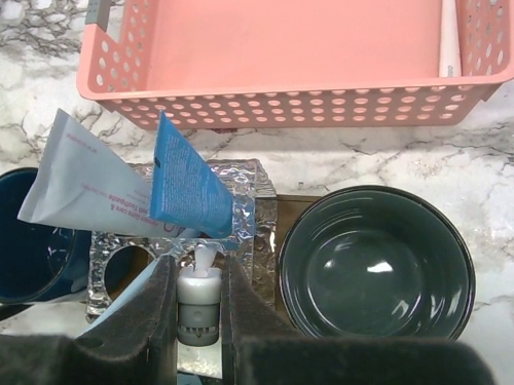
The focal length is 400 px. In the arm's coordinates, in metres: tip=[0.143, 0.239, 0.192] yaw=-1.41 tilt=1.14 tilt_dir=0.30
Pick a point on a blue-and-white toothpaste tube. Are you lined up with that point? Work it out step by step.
Blue-and-white toothpaste tube: at (190, 197)
Where the gripper would land if it went straight down: (206, 268)
Gap right in the picture ≈ -0.015 m
Gap up in the picture ≈ 0.035 m
Picture right, in the arm's axes = (cos(yaw), sin(yaw)) = (cos(-1.41), sin(-1.41)) = (0.160, -0.987)
Picture up, in the arm's axes = (-sin(yaw), cos(yaw)) = (0.987, 0.160)
Move = gap right · picture right + gap up · picture up = -0.015 · (0.160, -0.987) + 0.035 · (0.987, 0.160) = (0.032, 0.020) m
Goal = tip + move = (0.143, 0.239) + (0.032, 0.020) = (0.175, 0.259) m
Length of the move = √(0.032² + 0.020²) = 0.038 m
Lined up (within 0.02 m)? 0.038 ≥ 0.02, so no
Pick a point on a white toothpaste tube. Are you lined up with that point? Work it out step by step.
White toothpaste tube: at (85, 189)
Where the gripper would land if it went straight down: (206, 268)
Gap right in the picture ≈ -0.062 m
Gap up in the picture ≈ 0.041 m
Picture right, in the arm's axes = (cos(yaw), sin(yaw)) = (cos(-1.41), sin(-1.41)) = (0.160, -0.987)
Picture up, in the arm's axes = (-sin(yaw), cos(yaw)) = (0.987, 0.160)
Move = gap right · picture right + gap up · picture up = -0.062 · (0.160, -0.987) + 0.041 · (0.987, 0.160) = (0.031, 0.068) m
Goal = tip + move = (0.143, 0.239) + (0.031, 0.068) = (0.174, 0.307) m
Length of the move = √(0.031² + 0.068²) = 0.075 m
Lined up (within 0.02 m)? 0.075 ≥ 0.02, so no
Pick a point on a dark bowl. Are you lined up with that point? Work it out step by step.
Dark bowl: at (375, 264)
Where the gripper would land if it went straight down: (206, 268)
Gap right in the picture ≈ 0.067 m
Gap up in the picture ≈ 0.015 m
Picture right, in the arm's axes = (cos(yaw), sin(yaw)) = (cos(-1.41), sin(-1.41)) = (0.160, -0.987)
Picture up, in the arm's axes = (-sin(yaw), cos(yaw)) = (0.987, 0.160)
Move = gap right · picture right + gap up · picture up = 0.067 · (0.160, -0.987) + 0.015 · (0.987, 0.160) = (0.026, -0.064) m
Goal = tip + move = (0.143, 0.239) + (0.026, -0.064) = (0.169, 0.175) m
Length of the move = √(0.026² + (-0.064)²) = 0.069 m
Lined up (within 0.02 m)? 0.069 ≥ 0.02, so no
